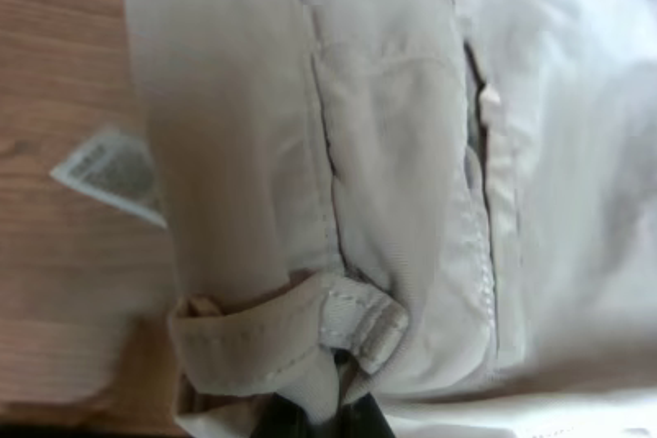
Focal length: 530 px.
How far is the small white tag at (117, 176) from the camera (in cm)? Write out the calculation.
True span ≈ 4.6 cm
Opposite edges: (107, 202), (134, 137)
Apparent span = √((134 - 107)² + (202 - 137)²) = 70 px
Depth = focal length × true span / apparent span = 530 × 4.6 / 70 = 34.8 cm
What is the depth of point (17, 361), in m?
0.37
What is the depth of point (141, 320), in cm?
37.0
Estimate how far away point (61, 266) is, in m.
0.35
